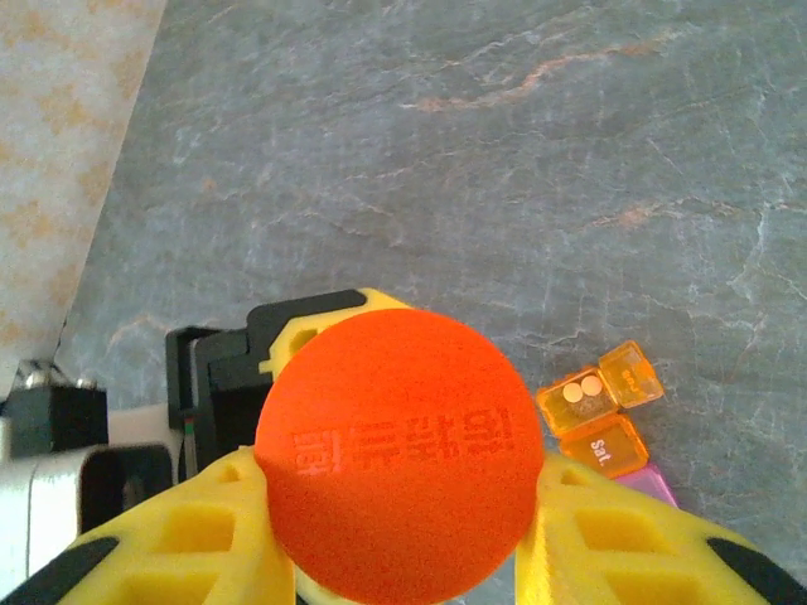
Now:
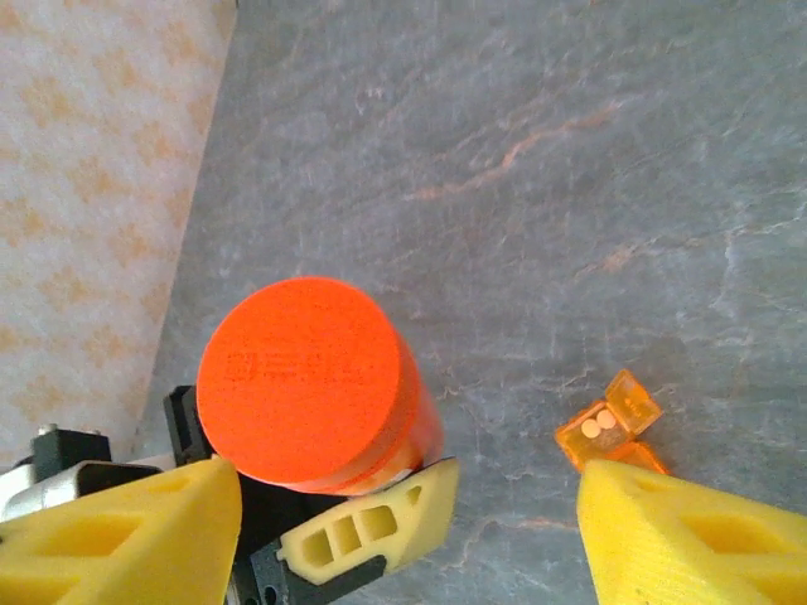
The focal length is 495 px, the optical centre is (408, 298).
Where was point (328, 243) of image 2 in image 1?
[305, 145]
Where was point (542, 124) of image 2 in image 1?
[578, 44]
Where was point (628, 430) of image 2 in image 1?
[616, 401]
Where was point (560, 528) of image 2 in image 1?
hidden
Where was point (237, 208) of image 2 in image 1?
[200, 87]
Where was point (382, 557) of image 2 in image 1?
hidden
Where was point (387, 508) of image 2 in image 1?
hidden
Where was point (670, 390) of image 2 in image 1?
[665, 364]
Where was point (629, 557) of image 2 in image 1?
on the gripper
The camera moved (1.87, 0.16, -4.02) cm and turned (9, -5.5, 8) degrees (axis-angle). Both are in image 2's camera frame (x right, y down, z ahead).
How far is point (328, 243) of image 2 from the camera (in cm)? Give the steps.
Same point in image 1: (305, 145)
Lens distortion: small
Corrected for the turn = (305, 145) rotated by (-9, 5.5, -8) degrees = (342, 240)
Shift in x = 342 - 328 = 14 px
Pixels from centre = 342 - 408 = -66 px
Depth = (focal length * move right - pixels from centre * move ahead) / shift = (495 * 1.87 - (-66) * (-4.02)) / 14 = (925.65 - 265.32) / 14 = 660.33 / 14 = 47.2 cm
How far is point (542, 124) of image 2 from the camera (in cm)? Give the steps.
Same point in image 1: (578, 44)
Lens distortion: small
Corrected for the turn = (578, 44) rotated by (-9, 5.5, -8) degrees = (588, 106)
Shift in x = 588 - 542 = 46 px
Pixels from centre = 588 - 408 = 180 px
Depth = (focal length * move right - pixels from centre * move ahead) / shift = (495 * 1.87 - 180 * (-4.02)) / 46 = (925.65 - (-723.6)) / 46 = 1649.25 / 46 = 35.9 cm
